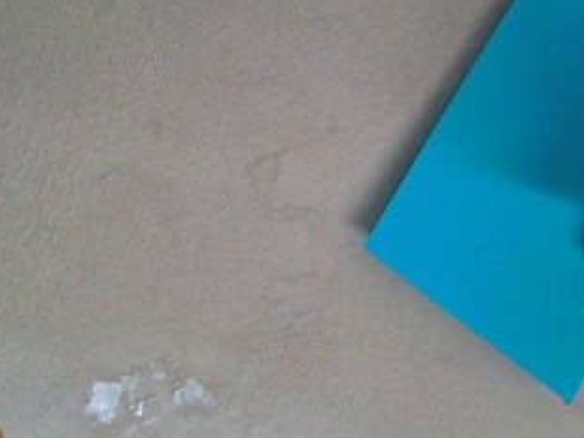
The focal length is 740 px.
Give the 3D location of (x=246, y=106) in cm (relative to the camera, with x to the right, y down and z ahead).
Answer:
(-1.0, -2.6, 17.2)

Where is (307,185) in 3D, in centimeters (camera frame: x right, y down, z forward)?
(0.4, -0.8, 18.2)

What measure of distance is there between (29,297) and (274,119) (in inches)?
2.60

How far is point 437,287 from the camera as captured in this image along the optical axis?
0.663 ft

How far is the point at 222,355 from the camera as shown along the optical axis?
0.590 feet

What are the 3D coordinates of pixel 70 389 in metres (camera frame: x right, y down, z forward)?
(-0.047, 0.036, 0.165)

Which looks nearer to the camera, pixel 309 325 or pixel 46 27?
pixel 46 27

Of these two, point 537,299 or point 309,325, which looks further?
point 537,299

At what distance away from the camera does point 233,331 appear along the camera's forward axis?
0.180 meters

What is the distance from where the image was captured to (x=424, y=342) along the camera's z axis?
207 millimetres

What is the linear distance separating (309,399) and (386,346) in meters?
0.026

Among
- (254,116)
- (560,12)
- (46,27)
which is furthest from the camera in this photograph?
(560,12)

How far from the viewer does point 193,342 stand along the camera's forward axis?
17.6cm

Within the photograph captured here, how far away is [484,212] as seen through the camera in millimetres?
203

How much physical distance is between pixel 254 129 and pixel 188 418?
0.069 m

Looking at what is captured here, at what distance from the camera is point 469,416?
22.0 centimetres

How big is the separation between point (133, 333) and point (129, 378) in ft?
0.034

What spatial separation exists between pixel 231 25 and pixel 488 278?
0.101 m

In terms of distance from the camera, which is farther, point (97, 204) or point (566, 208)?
point (566, 208)

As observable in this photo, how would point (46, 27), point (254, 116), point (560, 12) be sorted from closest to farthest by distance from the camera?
point (46, 27)
point (254, 116)
point (560, 12)

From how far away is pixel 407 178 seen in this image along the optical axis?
7.59 inches

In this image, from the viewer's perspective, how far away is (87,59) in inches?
6.08

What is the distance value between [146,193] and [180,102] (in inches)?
0.84
